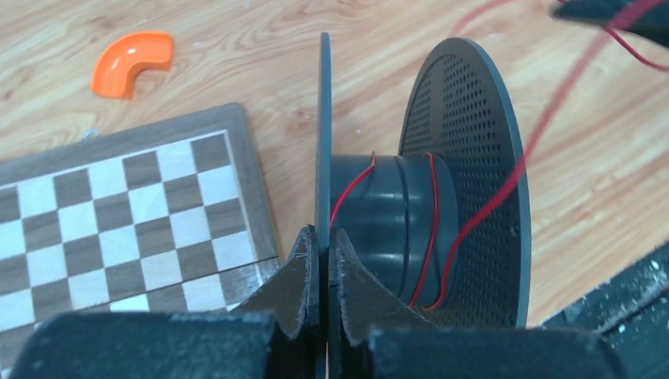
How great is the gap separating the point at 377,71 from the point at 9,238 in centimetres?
36.1

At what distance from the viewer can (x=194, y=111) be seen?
0.388m

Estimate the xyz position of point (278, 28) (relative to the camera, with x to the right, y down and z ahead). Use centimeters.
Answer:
(-5.7, -16.2, 40.7)

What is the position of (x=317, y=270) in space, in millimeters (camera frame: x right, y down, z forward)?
(-4, 20, 103)

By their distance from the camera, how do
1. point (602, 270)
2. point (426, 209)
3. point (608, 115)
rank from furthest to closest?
point (608, 115) → point (602, 270) → point (426, 209)

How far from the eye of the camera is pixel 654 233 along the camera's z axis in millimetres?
383

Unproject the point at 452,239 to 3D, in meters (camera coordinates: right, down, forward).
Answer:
(0.049, 0.021, 0.169)

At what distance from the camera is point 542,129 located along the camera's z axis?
1.304ft

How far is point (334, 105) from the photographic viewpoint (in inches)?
15.53

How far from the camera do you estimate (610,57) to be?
41.5 cm

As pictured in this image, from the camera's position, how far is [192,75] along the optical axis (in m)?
0.395

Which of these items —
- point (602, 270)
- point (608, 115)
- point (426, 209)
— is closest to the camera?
point (426, 209)

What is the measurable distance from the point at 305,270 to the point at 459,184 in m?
0.093

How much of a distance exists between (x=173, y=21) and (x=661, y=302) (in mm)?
535

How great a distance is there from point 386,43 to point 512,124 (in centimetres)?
30.1

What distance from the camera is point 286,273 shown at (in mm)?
98

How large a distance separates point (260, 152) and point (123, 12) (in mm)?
205

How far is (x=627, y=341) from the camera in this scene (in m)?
0.362

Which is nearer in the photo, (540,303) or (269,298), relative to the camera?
(269,298)

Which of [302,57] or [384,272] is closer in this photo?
[384,272]

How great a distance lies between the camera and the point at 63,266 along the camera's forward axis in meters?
0.333

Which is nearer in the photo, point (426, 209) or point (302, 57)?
point (426, 209)

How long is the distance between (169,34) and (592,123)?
42.9 cm
